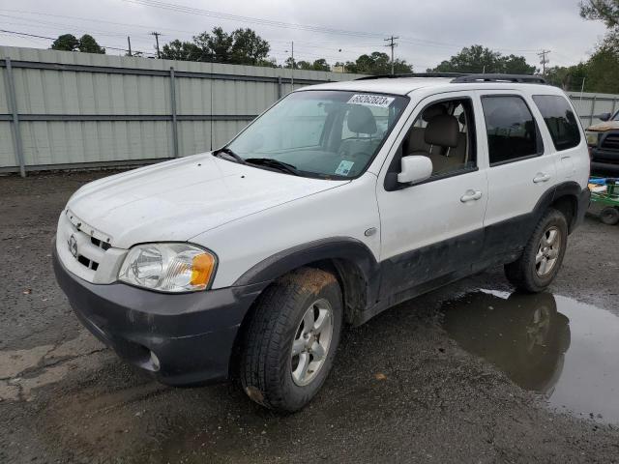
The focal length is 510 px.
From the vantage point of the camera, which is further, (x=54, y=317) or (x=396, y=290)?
(x=54, y=317)

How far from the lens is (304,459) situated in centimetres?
261

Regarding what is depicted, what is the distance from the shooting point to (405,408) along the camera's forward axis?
307 cm

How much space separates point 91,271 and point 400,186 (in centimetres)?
186

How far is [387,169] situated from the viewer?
3.16 meters

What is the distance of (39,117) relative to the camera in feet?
32.7

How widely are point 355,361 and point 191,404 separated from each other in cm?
118

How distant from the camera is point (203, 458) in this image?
8.51ft

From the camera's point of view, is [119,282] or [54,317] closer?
[119,282]

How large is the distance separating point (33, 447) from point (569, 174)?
4629 mm

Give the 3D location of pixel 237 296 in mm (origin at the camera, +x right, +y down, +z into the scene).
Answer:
(-344, 307, 2443)

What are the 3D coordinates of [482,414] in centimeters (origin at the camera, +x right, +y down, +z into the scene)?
(102, 108, 303)

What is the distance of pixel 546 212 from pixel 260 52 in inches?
2432

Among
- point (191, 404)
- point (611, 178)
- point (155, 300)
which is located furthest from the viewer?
point (611, 178)

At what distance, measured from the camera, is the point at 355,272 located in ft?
10.1

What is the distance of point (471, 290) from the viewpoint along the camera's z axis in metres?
5.02

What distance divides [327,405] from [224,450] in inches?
27.3

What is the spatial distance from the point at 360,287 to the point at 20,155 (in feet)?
29.9

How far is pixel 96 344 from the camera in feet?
12.0

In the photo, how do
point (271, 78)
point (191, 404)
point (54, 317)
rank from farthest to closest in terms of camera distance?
point (271, 78)
point (54, 317)
point (191, 404)

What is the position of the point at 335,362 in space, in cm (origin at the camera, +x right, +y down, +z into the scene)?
(18, 91, 356)

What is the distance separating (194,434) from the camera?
2.77 metres
